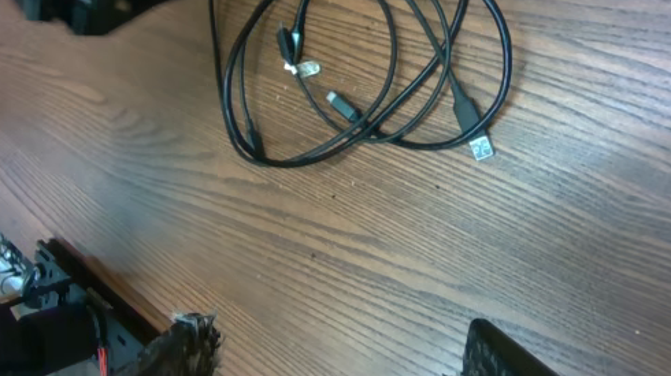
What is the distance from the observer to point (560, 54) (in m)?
0.251

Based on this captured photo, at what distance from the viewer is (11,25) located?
1.999ft

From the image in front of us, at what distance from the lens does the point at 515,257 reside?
27.2 cm

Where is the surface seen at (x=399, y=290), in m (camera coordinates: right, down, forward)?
(0.045, 0.073, 0.317)

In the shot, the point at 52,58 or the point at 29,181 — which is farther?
the point at 29,181

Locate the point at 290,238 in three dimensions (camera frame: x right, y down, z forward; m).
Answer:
(-0.036, 0.041, 0.367)

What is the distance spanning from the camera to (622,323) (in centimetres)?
24.4

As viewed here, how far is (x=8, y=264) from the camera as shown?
249.6 cm

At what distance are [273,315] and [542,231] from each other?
22.9 centimetres

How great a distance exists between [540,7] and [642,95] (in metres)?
0.075

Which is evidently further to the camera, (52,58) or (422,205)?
(52,58)

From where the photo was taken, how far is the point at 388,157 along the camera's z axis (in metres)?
0.315

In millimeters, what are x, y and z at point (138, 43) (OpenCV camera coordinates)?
(-204, -151, 460)

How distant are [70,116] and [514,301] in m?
0.530

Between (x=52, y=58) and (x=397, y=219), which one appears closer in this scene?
(x=397, y=219)

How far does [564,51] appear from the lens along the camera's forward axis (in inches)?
9.82

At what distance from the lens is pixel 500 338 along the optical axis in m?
0.082

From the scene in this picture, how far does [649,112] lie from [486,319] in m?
0.153

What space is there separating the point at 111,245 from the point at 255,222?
224 mm

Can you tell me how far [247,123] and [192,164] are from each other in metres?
0.081

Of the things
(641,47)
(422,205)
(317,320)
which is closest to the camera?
(641,47)

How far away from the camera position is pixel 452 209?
29.2 cm

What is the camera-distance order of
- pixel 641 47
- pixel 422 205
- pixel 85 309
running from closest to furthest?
1. pixel 641 47
2. pixel 422 205
3. pixel 85 309
